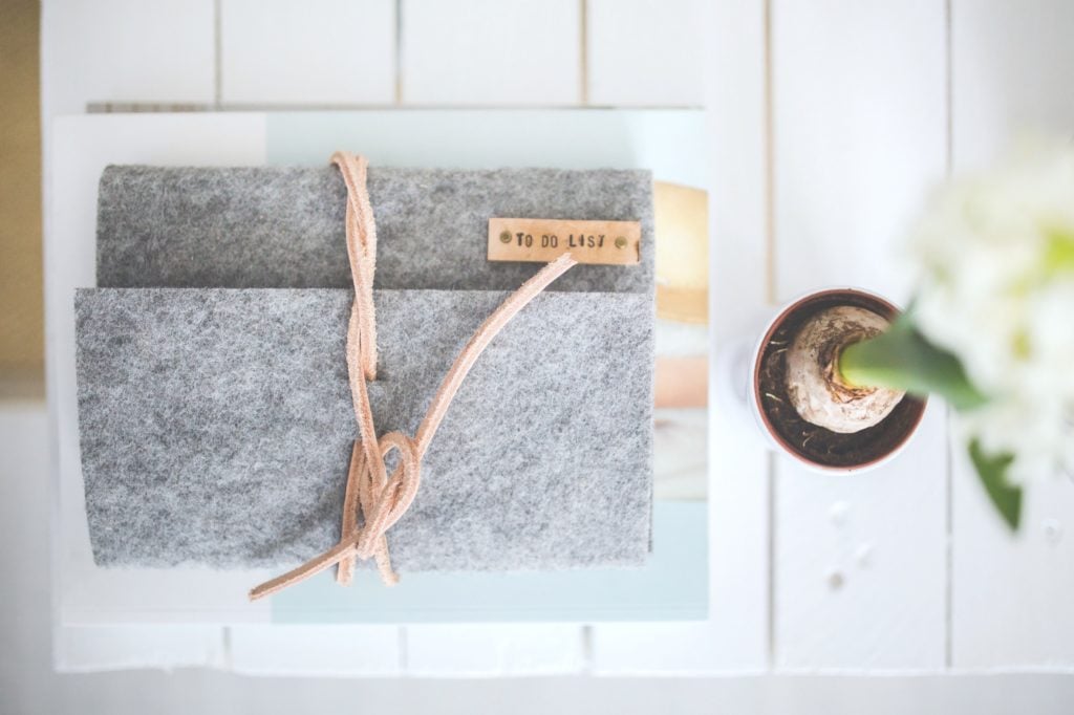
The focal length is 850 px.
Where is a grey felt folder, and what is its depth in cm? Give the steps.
Location: (277, 368)
Edge pixels: (80, 355), (651, 386)
Size in the image = sqrt((651 - 80)**2 + (386 - 355)**2) = 572 px
True size ~ 22.5 cm
Depth = focal length * true size / size in the image = 850 * 22.5 / 572 = 33.4 cm
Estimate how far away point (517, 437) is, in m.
0.334
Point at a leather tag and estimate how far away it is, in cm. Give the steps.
Location: (565, 240)
Edge pixels: (489, 238), (640, 242)
Size in the image = sqrt((640 - 489)**2 + (242 - 238)**2) = 151 px
True size ~ 6.1 cm
Depth = focal length * true size / size in the image = 850 * 6.1 / 151 = 34.3 cm
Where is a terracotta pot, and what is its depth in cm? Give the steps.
Location: (786, 414)
Edge pixels: (776, 311), (860, 471)
Size in the image = sqrt((860 - 776)**2 + (471 - 311)**2) = 181 px
True size ~ 6.9 cm
Depth = focal length * true size / size in the image = 850 * 6.9 / 181 = 32.4 cm
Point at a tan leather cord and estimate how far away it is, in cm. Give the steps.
Location: (360, 370)
Edge pixels: (347, 583), (363, 158)
Size in the image = sqrt((363 - 347)**2 + (583 - 158)**2) = 425 px
True size ~ 16.1 cm
Depth = focal length * true size / size in the image = 850 * 16.1 / 425 = 32.2 cm
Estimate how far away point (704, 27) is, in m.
0.384
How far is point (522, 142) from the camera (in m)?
0.369
